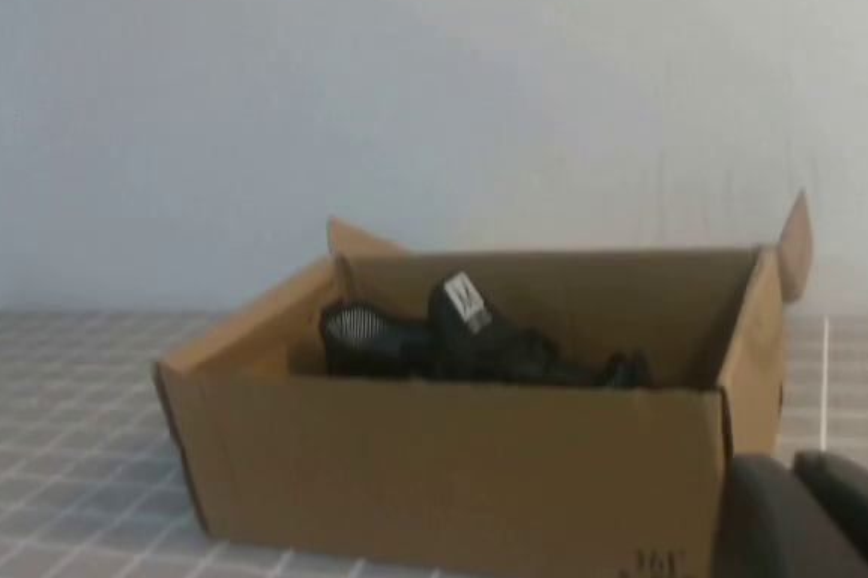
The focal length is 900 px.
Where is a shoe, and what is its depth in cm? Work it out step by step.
Position in the image: (371, 344)
Edges: (322, 340), (431, 340)
Size in pixels = 431 − 322 = 109 px
True size ≈ 7.6 cm
Distance from the camera = focal length × true size ÷ size in pixels = 900 × 7.6 ÷ 109 = 62.8 cm
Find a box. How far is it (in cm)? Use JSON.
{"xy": [563, 487], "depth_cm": 43.9}
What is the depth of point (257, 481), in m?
0.525
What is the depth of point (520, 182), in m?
0.800
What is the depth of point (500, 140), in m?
0.789
